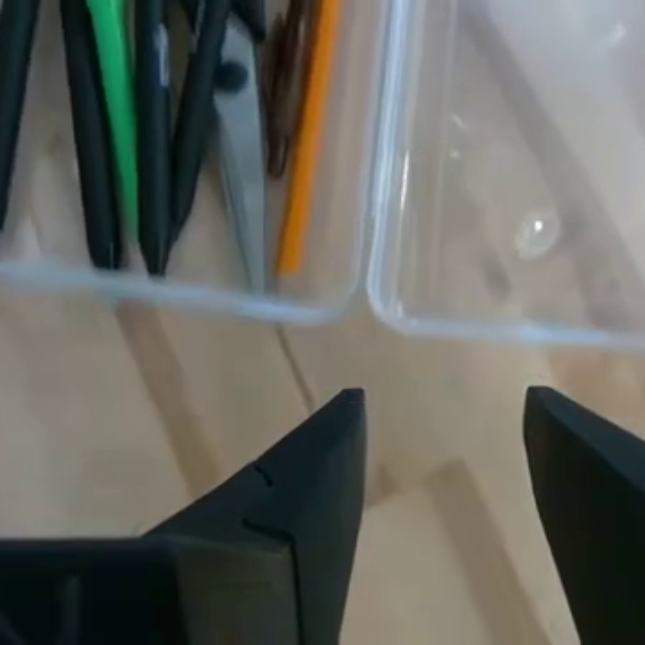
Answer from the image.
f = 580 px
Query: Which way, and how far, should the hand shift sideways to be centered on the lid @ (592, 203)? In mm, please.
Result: right by 66
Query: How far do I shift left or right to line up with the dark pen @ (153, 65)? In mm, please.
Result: left by 91
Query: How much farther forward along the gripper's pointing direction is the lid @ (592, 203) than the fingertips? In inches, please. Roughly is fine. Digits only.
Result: 6
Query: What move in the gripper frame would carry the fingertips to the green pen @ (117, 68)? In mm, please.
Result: left by 102; up by 67; forward by 102
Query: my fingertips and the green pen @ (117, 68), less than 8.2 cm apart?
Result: No.
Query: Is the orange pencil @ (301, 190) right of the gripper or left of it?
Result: left
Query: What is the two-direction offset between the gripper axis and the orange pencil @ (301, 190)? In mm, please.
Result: left by 47; up by 28
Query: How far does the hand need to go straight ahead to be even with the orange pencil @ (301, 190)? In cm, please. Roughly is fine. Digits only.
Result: 11
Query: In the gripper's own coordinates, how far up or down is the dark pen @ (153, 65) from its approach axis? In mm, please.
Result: up by 68
